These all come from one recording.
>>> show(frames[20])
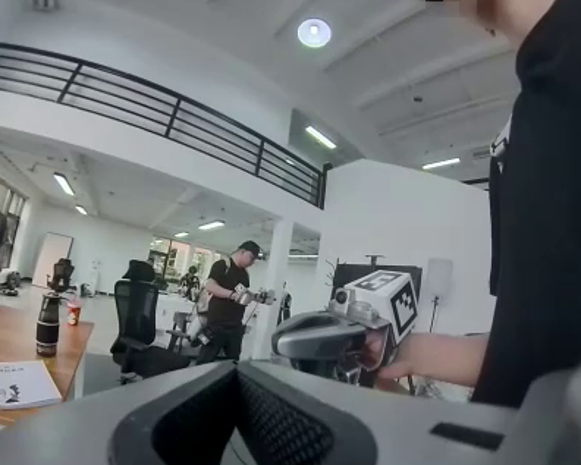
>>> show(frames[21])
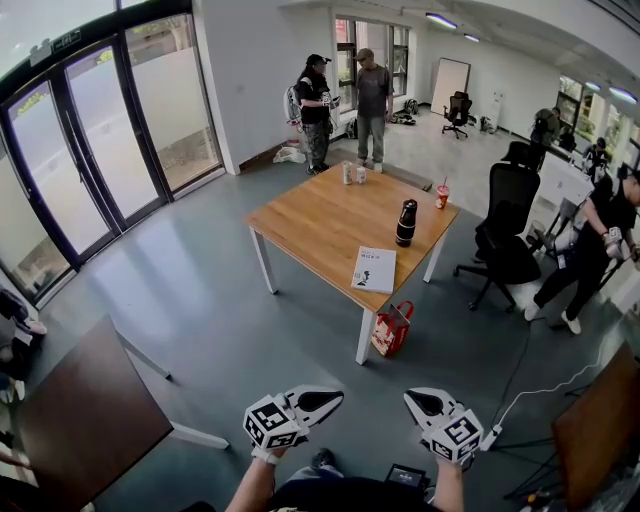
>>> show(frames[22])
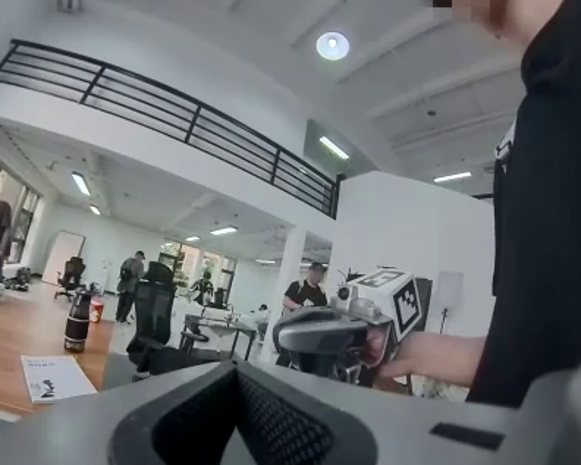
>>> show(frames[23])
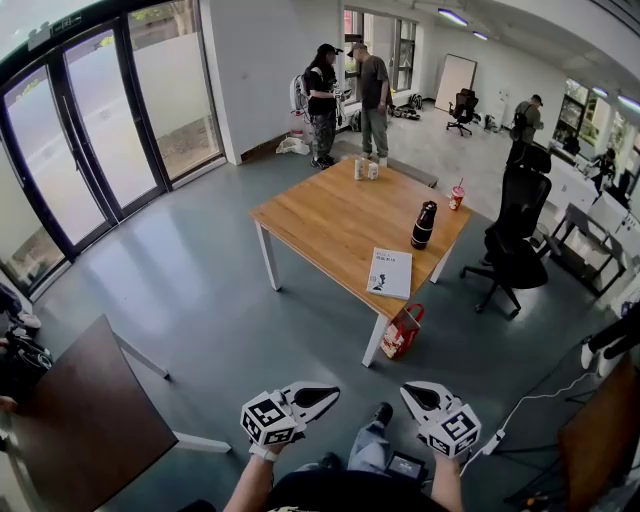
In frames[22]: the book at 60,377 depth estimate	0.34 m.
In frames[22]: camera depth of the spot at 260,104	3.92 m.
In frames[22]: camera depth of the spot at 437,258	2.99 m.
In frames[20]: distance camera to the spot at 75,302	0.83 m.
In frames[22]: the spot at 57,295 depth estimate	3.30 m.
